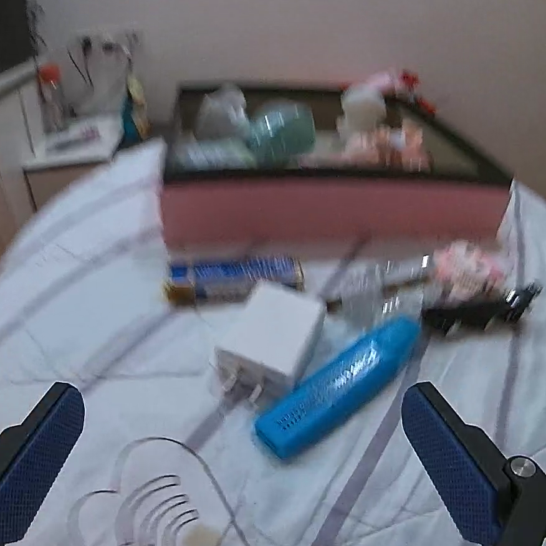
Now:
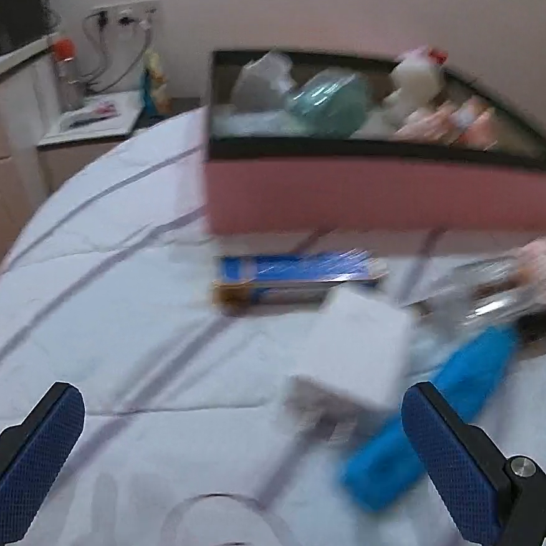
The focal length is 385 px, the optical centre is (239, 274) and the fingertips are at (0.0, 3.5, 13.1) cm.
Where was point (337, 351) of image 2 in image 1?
[253, 331]
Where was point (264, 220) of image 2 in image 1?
[211, 232]
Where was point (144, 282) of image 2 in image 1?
[111, 285]
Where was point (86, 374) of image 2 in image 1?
[62, 353]
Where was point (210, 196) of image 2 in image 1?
[164, 215]
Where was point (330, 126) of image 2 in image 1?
[279, 150]
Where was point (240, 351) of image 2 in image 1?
[183, 334]
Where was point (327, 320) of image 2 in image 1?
[249, 310]
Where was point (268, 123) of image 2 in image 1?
[223, 149]
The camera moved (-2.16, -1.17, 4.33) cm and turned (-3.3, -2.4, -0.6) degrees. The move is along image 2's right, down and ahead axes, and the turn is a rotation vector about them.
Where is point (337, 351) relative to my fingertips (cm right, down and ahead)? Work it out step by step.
In image 1: (253, 331)
Lens distortion: small
Corrected for the turn = (253, 331) rotated by (3.3, 2.4, 0.6) degrees = (269, 309)
Disparity in x = 269 - 337 = -68 px
Pixels from centre = 269 - 239 = 30 px
Depth = (focal length * move right - pixels from centre * move ahead) / disparity = (385 * (-2.16) - 30 * 4.33) / (-68) = (-831.6 - 129.9) / (-68) = -961.5 / (-68) = 14.1 cm
Right of the camera: about 3.8 cm
Down from the camera: about 2.9 cm
From the fingertips = (right, down, depth) - fingertips = (3.8, 2.9, 14.1) - (0.0, 3.5, 13.1) = (3.8, -0.6, 1.0) cm
Between the fingers? maybe
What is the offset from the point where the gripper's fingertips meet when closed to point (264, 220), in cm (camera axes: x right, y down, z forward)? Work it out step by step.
In image 1: (211, 232)
Lens distortion: small
Corrected for the turn = (211, 232) rotated by (3.3, 2.4, 0.6) degrees = (228, 209)
Disparity in x = 228 - 264 = -36 px
Pixels from centre = 228 - 239 = -11 px
Depth = (focal length * move right - pixels from centre * move ahead) / disparity = (385 * (-2.16) - (-11) * 4.33) / (-36) = (-831.6 - (-47.63)) / (-36) = -783.97 / (-36) = 21.8 cm
Right of the camera = (x - centre x) * depth / focal length = (264 - 239) * 21.8 / 385 = 1.4 cm
Down from the camera = (y - centre y) * depth / focal length = (220 - 274) * 21.8 / 385 = -3.1 cm
From the fingertips = (right, down, depth) - fingertips = (1.4, -3.1, 21.8) - (0.0, 3.5, 13.1) = (1.4, -6.6, 8.7) cm
Between the fingers? no
